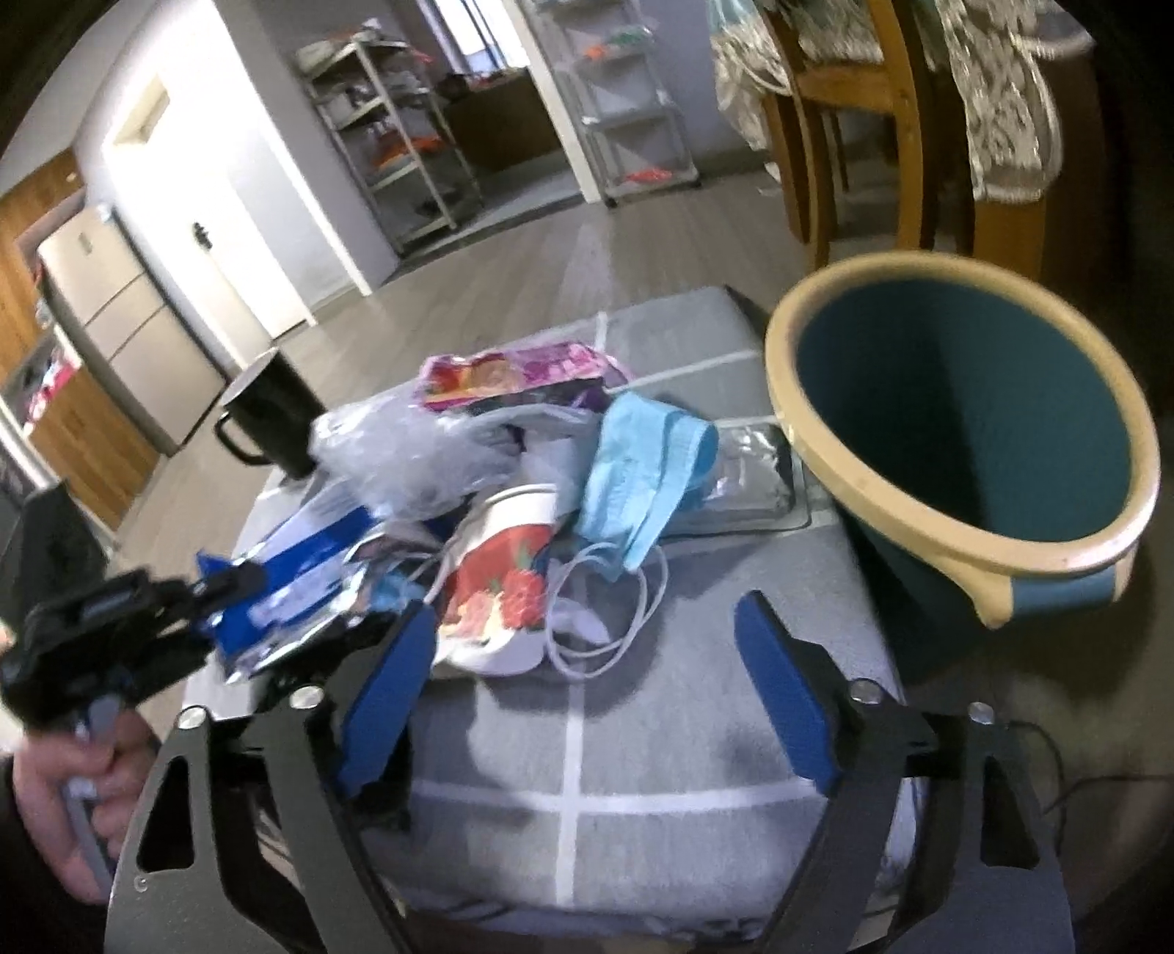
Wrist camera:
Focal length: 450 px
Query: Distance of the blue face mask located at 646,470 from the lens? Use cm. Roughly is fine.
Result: It's about 20 centimetres away.
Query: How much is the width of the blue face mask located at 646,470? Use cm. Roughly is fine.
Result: About 5 centimetres across.
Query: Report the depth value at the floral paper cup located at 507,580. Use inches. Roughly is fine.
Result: That's 7 inches.
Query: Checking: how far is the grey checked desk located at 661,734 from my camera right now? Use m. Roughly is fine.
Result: I'd estimate 0.16 metres.
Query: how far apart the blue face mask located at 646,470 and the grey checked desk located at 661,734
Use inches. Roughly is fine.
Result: Close to 4 inches.
